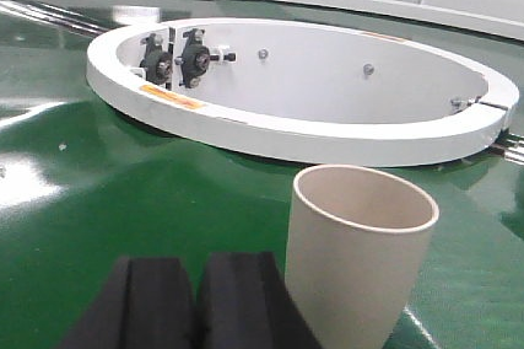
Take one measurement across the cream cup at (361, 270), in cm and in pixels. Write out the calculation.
Physical size ≈ 6.9 cm
Opposite edges: (287, 244), (411, 288)
Size in the image = sqrt((411 - 287)^2 + (288 - 244)^2) = 132 px
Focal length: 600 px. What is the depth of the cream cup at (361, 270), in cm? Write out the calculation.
Distance = focal length * physical size / size in the image = 600 * 6.9 / 132 = 31.4 cm
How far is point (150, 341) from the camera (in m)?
0.10
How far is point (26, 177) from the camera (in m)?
0.53
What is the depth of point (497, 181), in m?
0.62
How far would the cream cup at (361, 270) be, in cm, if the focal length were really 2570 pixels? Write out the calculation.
Distance = focal length * physical size / size in the image = 2570 * 6.9 / 132 = 134.3 cm
